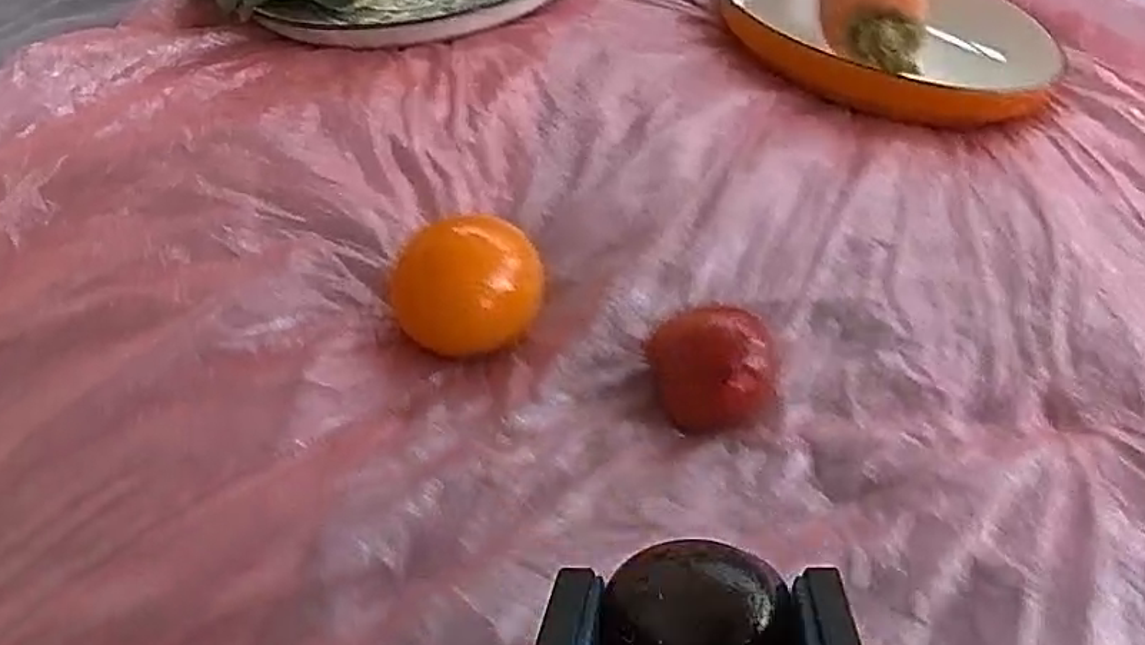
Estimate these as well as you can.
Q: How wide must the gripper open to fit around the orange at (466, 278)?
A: 1.6 in
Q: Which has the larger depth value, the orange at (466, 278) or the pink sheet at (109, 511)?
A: the orange
